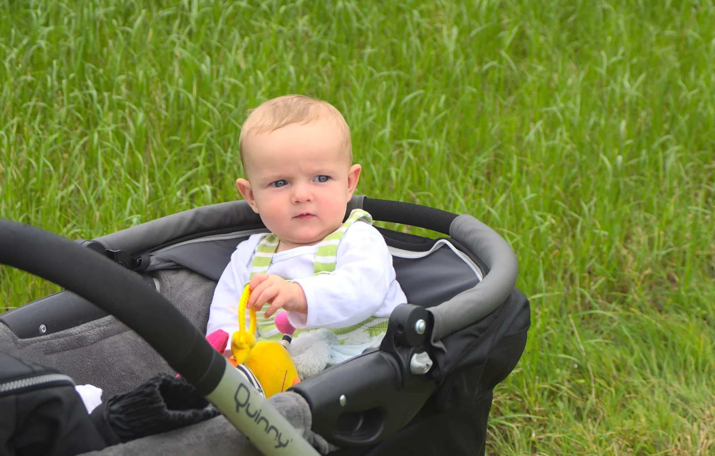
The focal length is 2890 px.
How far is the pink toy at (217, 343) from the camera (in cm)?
288.9
